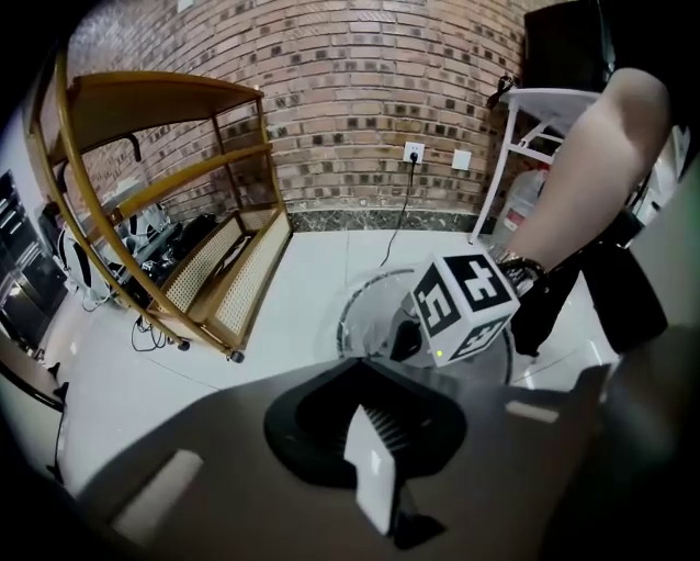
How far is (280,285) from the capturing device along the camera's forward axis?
0.60m

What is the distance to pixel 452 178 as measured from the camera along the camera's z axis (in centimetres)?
64.1

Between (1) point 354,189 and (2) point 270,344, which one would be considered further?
(1) point 354,189

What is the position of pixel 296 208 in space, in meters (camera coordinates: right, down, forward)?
(-0.272, -0.368, 0.782)

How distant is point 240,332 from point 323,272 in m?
0.35

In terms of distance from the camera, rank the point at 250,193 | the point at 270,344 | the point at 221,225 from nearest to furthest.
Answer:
the point at 270,344
the point at 221,225
the point at 250,193

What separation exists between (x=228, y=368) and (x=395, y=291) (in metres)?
0.50

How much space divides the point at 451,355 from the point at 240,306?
497mm

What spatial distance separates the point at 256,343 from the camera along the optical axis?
17.59 inches

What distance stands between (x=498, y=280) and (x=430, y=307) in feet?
0.20

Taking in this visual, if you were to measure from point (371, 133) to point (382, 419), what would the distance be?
2.693ft

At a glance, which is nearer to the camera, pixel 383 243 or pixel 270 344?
pixel 270 344

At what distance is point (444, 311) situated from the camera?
117 mm

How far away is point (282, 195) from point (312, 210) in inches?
6.45

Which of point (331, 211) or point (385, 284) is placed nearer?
point (385, 284)

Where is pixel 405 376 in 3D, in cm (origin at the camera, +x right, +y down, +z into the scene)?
(2.8, 5.0, 7.6)

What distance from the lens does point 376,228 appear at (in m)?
0.85

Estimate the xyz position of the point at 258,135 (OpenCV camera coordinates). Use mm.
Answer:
(-396, -618, 520)

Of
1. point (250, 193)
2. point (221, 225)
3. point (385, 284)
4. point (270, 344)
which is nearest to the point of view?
point (385, 284)

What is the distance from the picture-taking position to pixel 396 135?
0.53m

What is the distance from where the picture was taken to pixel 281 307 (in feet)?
1.75

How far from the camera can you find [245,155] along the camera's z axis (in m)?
0.39

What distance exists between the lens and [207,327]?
0.30 m
